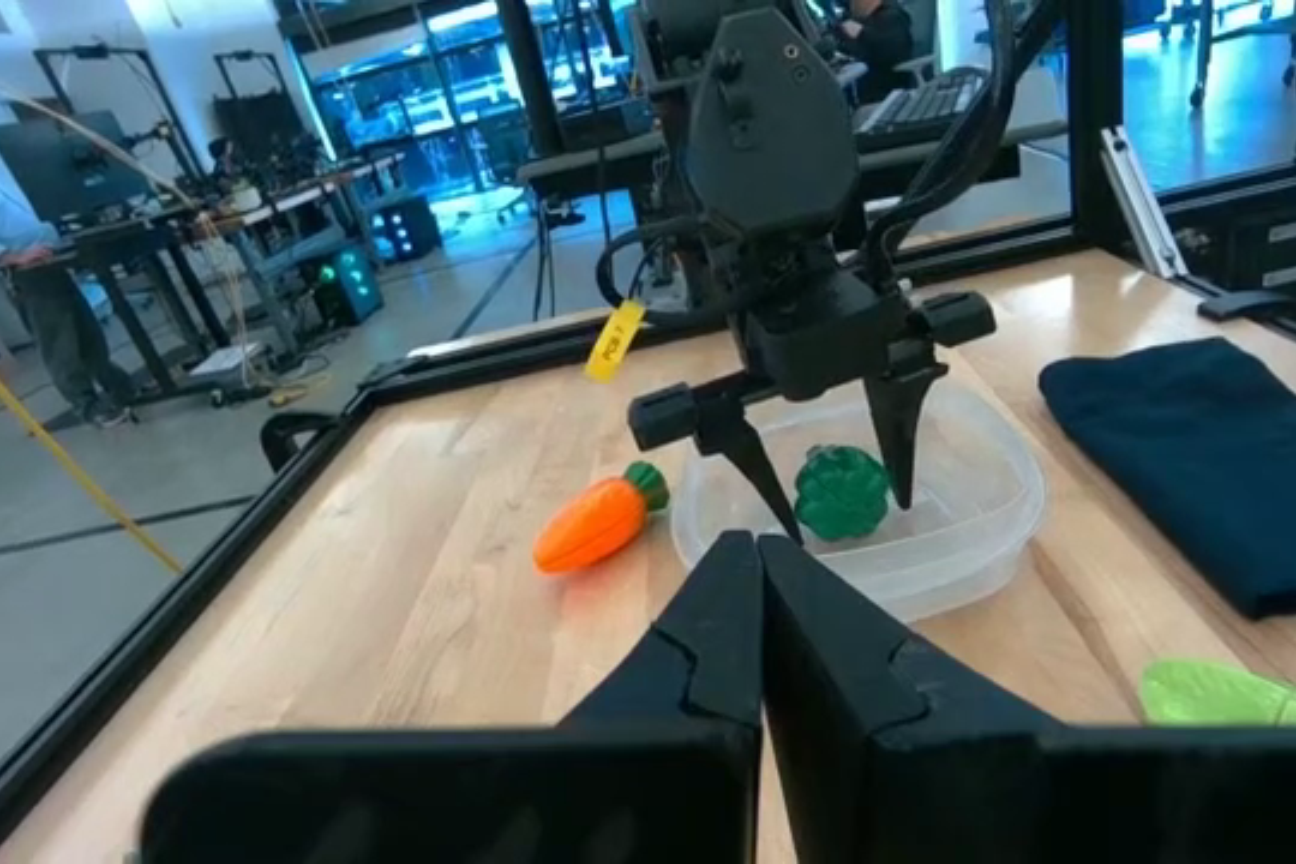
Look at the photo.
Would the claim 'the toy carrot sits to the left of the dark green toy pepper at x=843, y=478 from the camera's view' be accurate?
yes

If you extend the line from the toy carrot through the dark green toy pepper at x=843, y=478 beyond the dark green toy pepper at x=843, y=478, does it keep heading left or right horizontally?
right

